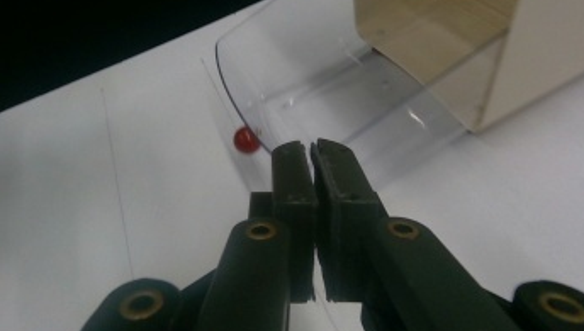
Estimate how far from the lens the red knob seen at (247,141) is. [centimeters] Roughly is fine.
21 centimeters
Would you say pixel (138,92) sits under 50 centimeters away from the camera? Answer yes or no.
yes
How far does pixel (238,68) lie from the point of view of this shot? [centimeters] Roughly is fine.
29 centimeters
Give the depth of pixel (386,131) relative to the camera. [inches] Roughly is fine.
7 inches
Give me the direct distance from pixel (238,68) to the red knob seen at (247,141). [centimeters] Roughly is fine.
10 centimeters
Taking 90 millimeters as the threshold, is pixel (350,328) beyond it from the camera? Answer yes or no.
yes
